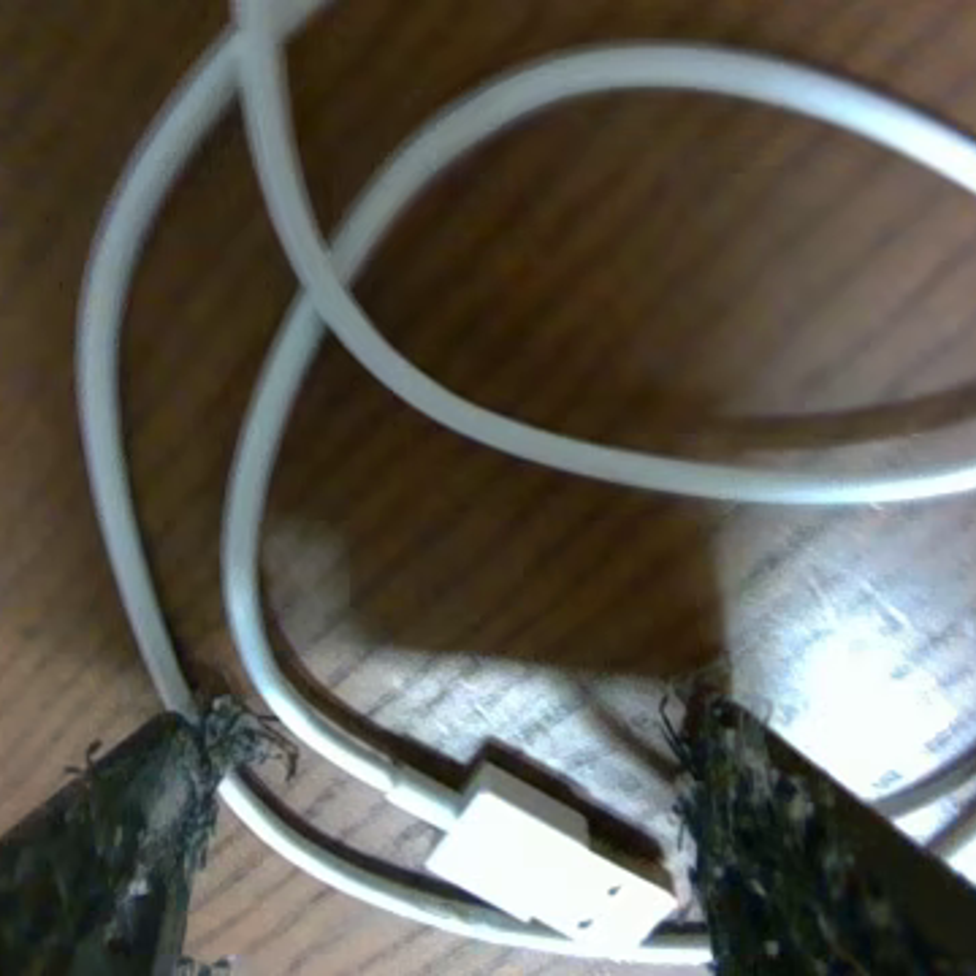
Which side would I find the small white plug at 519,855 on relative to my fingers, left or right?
Right
